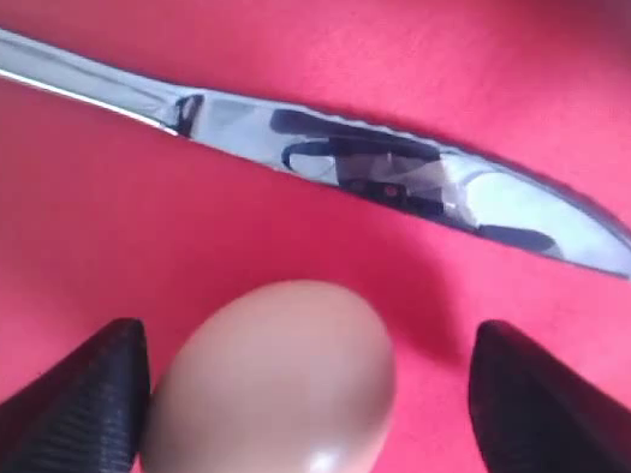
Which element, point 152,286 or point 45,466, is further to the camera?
point 152,286

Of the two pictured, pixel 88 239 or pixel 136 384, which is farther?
pixel 88 239

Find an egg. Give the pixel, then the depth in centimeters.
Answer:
(275, 394), 10.4 centimeters

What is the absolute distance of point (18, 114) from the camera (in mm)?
129

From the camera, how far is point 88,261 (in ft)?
0.444

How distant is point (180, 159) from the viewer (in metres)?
0.128

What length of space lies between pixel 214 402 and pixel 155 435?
0.014m

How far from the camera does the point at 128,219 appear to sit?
0.434 ft

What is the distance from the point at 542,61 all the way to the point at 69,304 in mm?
115

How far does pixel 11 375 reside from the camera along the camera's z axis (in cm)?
14.4

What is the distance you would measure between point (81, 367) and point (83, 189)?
0.167ft

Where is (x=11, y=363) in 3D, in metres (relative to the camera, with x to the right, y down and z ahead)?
(-0.072, 0.030, 0.143)

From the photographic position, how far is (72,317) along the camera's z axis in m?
0.139

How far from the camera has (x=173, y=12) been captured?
0.121 meters

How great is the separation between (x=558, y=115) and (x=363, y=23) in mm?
43

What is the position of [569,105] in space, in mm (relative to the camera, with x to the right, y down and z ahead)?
(50, -26, 117)

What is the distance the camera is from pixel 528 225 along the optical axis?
4.80 inches

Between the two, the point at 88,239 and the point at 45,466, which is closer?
the point at 45,466
